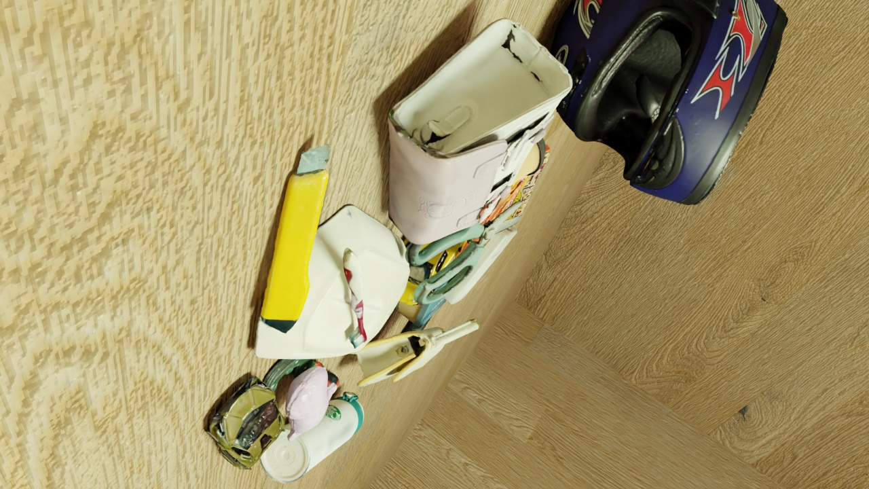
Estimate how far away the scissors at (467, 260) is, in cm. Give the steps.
Edges: (409, 262), (521, 216)
Physical size across the view ≈ 13.5 cm
Size in pixels = √((521 - 409)² + (262 - 216)²) = 121 px
Focal length ≈ 620 px
Distance = focal length · physical size / size in pixels = 620 · 13.5 / 121 = 69.2 cm
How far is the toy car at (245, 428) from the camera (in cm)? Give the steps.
Edges: (274, 392), (222, 455)
Physical size across the view ≈ 8.1 cm
Size in pixels = √((274 - 222)² + (455 - 392)²) = 82 px
Distance = focal length · physical size / size in pixels = 620 · 8.1 / 82 = 61.2 cm
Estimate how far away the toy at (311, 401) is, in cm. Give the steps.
Edges: (324, 367), (288, 440)
Physical size across the view ≈ 9.1 cm
Size in pixels = √((324 - 288)² + (440 - 367)²) = 81 px
Distance = focal length · physical size / size in pixels = 620 · 9.1 / 81 = 69.7 cm
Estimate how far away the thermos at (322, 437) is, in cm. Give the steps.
Edges: (265, 473), (359, 402)
Physical size across the view ≈ 16.4 cm
Size in pixels = √((359 - 265)² + (473 - 402)²) = 118 px
Distance = focal length · physical size / size in pixels = 620 · 16.4 / 118 = 86.2 cm
